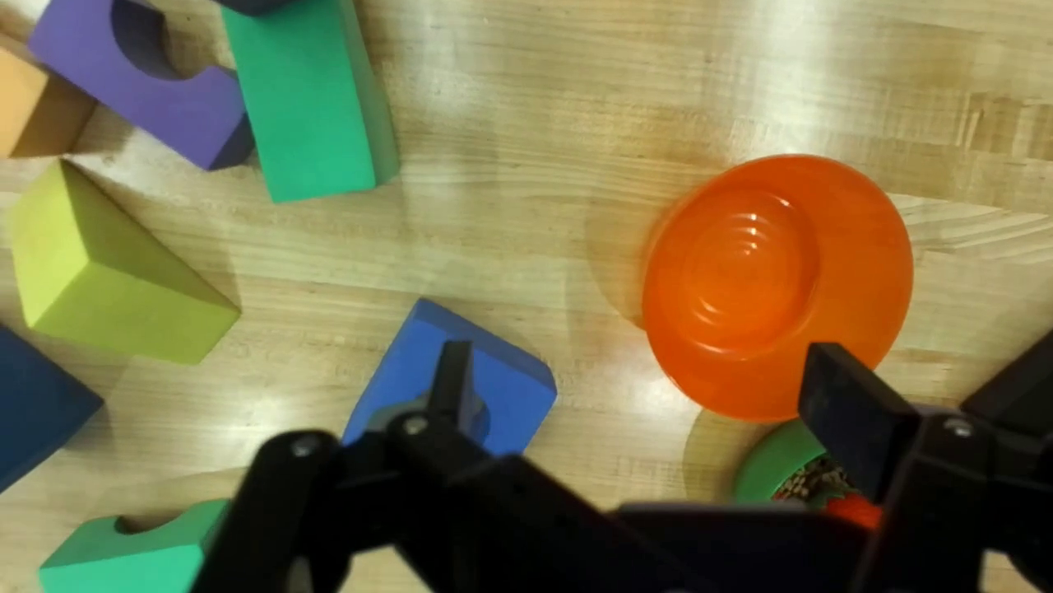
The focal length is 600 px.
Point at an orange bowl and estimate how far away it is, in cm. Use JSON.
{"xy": [780, 270], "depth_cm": 30.7}
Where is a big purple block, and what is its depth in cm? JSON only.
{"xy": [96, 35], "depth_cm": 22.3}
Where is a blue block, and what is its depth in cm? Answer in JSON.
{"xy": [513, 375], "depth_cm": 27.4}
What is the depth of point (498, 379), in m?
0.273
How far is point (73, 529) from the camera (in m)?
0.318
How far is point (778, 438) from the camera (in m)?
0.315
